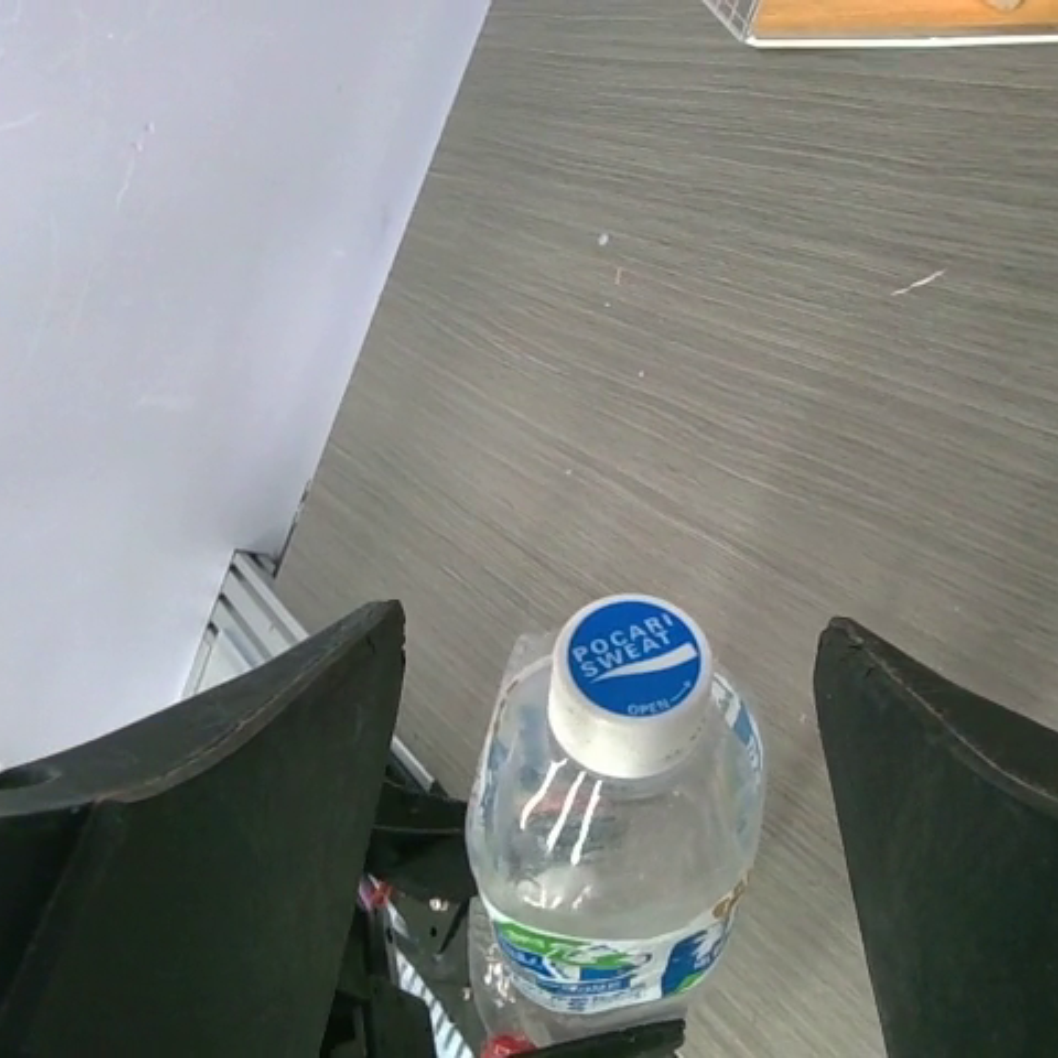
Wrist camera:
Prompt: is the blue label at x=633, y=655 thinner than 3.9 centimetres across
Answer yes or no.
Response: yes

